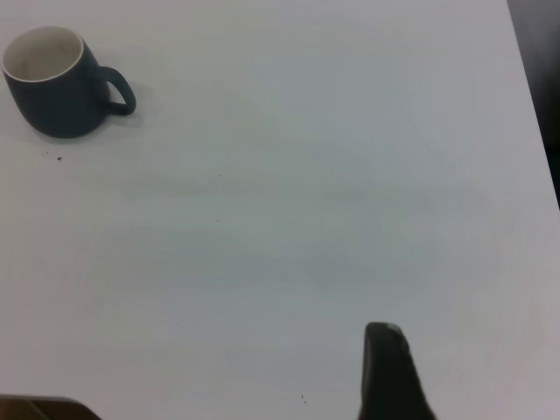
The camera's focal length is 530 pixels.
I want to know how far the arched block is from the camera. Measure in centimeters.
I can't see the arched block here.
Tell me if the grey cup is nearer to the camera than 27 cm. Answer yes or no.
No.
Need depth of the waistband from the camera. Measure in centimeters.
I don't see any waistband in this image.
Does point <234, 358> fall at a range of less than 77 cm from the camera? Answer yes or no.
Yes.
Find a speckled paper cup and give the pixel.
This image doesn't seem to have a speckled paper cup in it.
